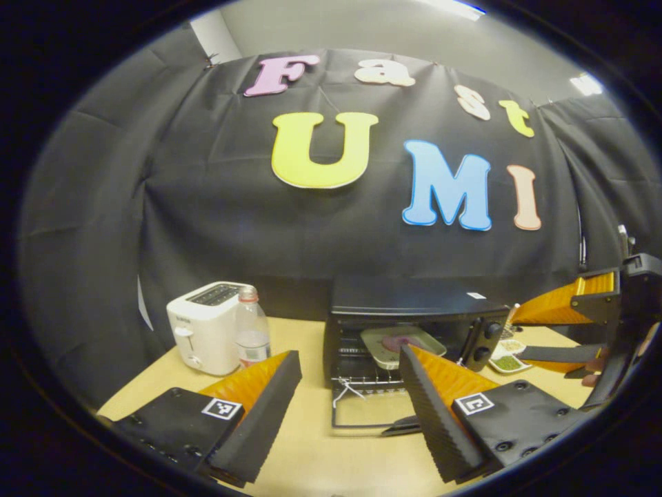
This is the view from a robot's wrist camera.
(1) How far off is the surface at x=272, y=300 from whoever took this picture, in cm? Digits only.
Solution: 68.5
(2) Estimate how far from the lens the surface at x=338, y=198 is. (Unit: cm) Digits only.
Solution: 65.1
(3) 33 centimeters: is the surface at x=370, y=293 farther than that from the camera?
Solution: Yes
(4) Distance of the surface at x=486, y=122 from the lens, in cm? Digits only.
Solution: 63.1
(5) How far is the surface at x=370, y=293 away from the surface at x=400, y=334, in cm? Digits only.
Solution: 14.6
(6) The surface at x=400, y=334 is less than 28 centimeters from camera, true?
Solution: No
